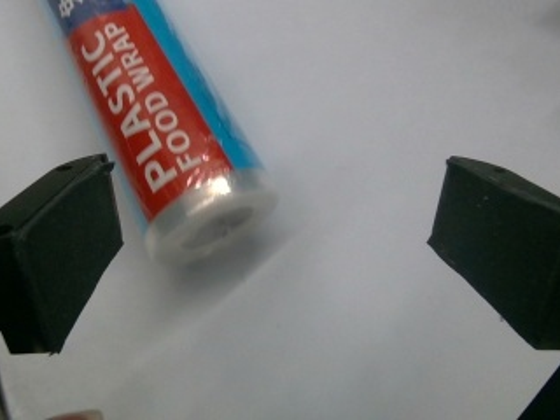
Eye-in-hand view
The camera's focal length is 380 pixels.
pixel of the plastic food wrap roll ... (181, 175)
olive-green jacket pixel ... not in the image
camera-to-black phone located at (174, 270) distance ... no black phone in view
